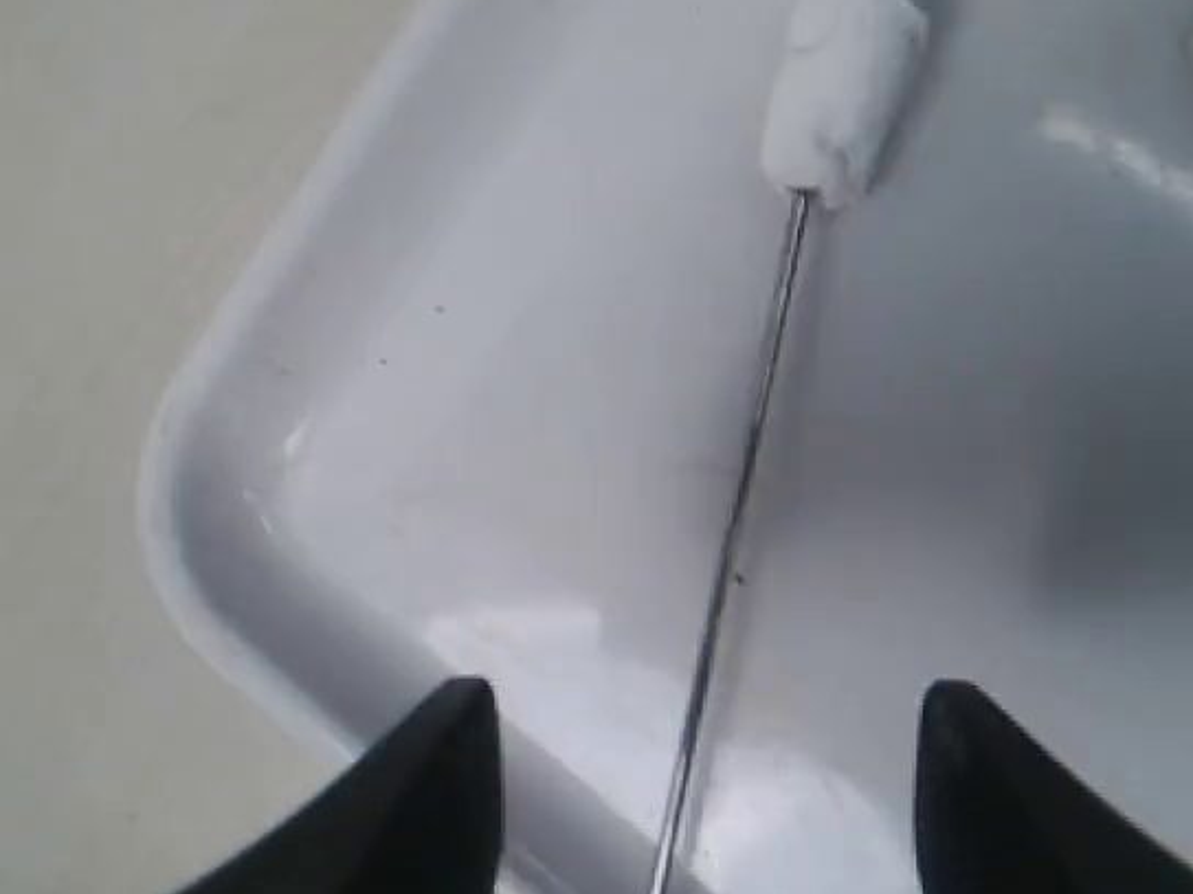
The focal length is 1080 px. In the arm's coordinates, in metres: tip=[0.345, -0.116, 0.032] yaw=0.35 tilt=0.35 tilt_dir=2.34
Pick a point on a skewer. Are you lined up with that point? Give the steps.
Skewer: at (726, 585)
Where the gripper would land: (751, 669)
Offset right in the picture ~ -0.004 m
Offset up in the picture ~ 0.012 m
Picture right, in the arm's axes = (cos(yaw), sin(yaw)) = (cos(0.35), sin(0.35)) = (0.939, 0.343)
Picture up, in the arm's axes = (-sin(yaw), cos(yaw)) = (-0.343, 0.939)
Move = offset right * picture right + offset up * picture up = -0.004 * (0.939, 0.343) + 0.012 * (-0.343, 0.939) = (-0.008, 0.010) m
Goal = tip + move = (0.345, -0.116) + (-0.008, 0.010) = (0.337, -0.106) m
Length of the move = sqrt((-0.008)**2 + 0.010**2) = 0.013 m
Lined up (within 0.02 m)? 0.013 < 0.02, so yes
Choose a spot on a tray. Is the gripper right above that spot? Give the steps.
Tray: at (244, 585)
Where the gripper would land: (751, 669)
Offset right in the picture ~ -0.078 m
Offset up in the picture ~ 0.011 m
Picture right, in the arm's axes = (cos(yaw), sin(yaw)) = (cos(0.35), sin(0.35)) = (0.939, 0.343)
Picture up, in the arm's axes = (-sin(yaw), cos(yaw)) = (-0.343, 0.939)
Move = offset right * picture right + offset up * picture up = -0.078 * (0.939, 0.343) + 0.011 * (-0.343, 0.939) = (-0.077, -0.016) m
Goal = tip + move = (0.345, -0.116) + (-0.077, -0.016) = (0.268, -0.132) m
Length of the move = sqrt((-0.077)**2 + (-0.016)**2) = 0.079 m
Lined up (within 0.02 m)? 0.079 >= 0.02, so no
